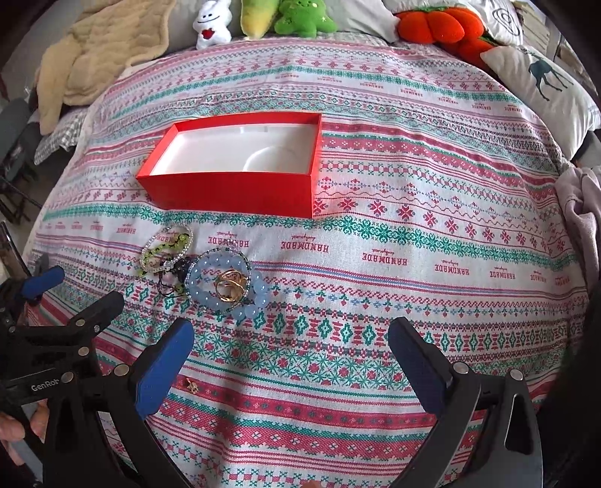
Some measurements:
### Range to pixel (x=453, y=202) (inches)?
8.1 in

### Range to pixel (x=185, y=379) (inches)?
6.1 in

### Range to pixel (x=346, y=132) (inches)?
10.1 in

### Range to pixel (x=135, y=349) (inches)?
6.4 in

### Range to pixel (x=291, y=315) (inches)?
7.0 in

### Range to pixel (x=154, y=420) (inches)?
5.3 in

